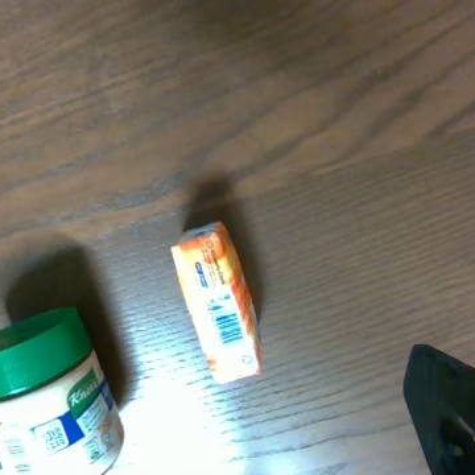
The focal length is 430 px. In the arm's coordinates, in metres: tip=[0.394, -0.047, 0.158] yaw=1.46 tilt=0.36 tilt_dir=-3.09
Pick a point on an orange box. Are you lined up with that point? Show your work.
Orange box: at (213, 283)
Where the gripper would land: (193, 290)
Gap right in the picture: about 0.010 m
Gap up in the picture: about 0.004 m
Picture right, in the arm's axes = (cos(yaw), sin(yaw)) = (cos(1.46), sin(1.46)) = (0.111, 0.994)
Picture up, in the arm's axes = (-sin(yaw), cos(yaw)) = (-0.994, 0.111)
Move = gap right * picture right + gap up * picture up = 0.010 * (0.111, 0.994) + 0.004 * (-0.994, 0.111) = (-0.003, 0.010) m
New position = tip + move = (0.394, -0.047) + (-0.003, 0.010) = (0.391, -0.037) m
Distance to move = sqrt((-0.003)^2 + 0.010^2) = 0.010 m
Lined up (within 0.02 m)? 0.010 < 0.02, so yes
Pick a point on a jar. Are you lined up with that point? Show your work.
Jar: at (45, 403)
Where the gripper would land: (193, 290)
Gap right in the picture: about -0.071 m
Gap up in the picture: about -0.055 m
Picture right, in the arm's axes = (cos(yaw), sin(yaw)) = (cos(1.46), sin(1.46)) = (0.111, 0.994)
Picture up, in the arm's axes = (-sin(yaw), cos(yaw)) = (-0.994, 0.111)
Move = gap right * picture right + gap up * picture up = -0.071 * (0.111, 0.994) + (-0.055) * (-0.994, 0.111) = (0.047, -0.077) m
New position = tip + move = (0.394, -0.047) + (0.047, -0.077) = (0.441, -0.124) m
Distance to move = sqrt(0.047^2 + (-0.077)^2) = 0.090 m
Lined up (within 0.02 m)? 0.090 >= 0.02, so no
